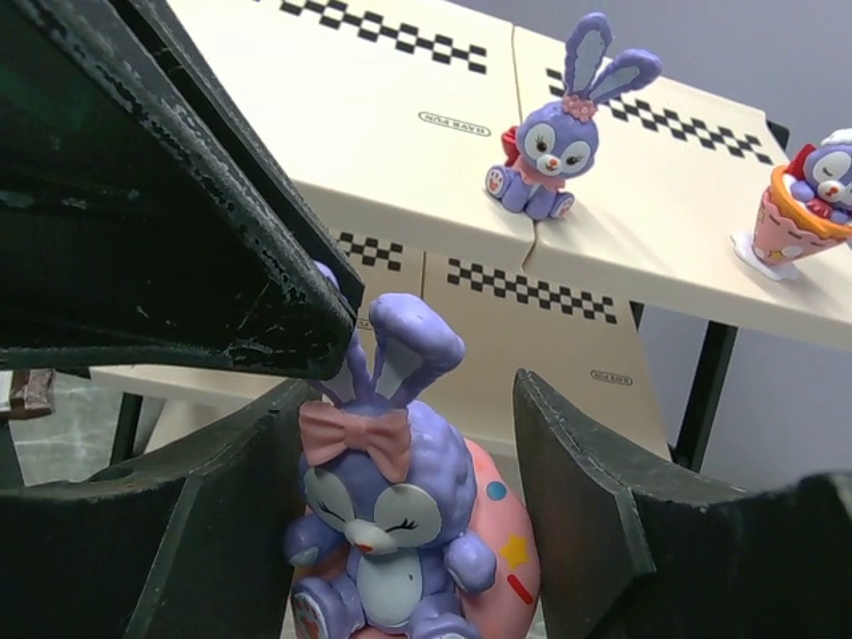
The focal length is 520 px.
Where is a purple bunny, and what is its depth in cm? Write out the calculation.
Pixel: (551, 149)
Edges: (510, 211), (606, 67)
Span in the image = sqrt((606 - 510)^2 + (211 - 67)^2) = 173 px
Real span: about 7.3 cm
Distance = focal length * real span / span in the image = 520 * 7.3 / 173 = 21.9 cm
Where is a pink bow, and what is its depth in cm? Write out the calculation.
Pixel: (329, 431)
Edges: (301, 437), (409, 446)
Span in the image = sqrt((409 - 301)^2 + (446 - 437)^2) = 108 px
Real span: about 2.1 cm
Distance = focal length * real span / span in the image = 520 * 2.1 / 108 = 10.1 cm
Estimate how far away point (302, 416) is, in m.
0.10
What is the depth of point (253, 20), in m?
0.30
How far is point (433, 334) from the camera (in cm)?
8.5
